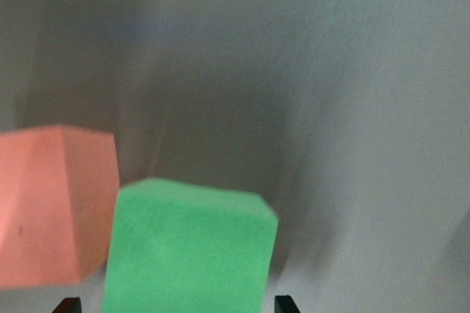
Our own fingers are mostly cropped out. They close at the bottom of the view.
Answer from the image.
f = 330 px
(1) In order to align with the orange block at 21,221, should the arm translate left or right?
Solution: Left
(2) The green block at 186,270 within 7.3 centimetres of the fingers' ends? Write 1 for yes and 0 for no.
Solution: 1
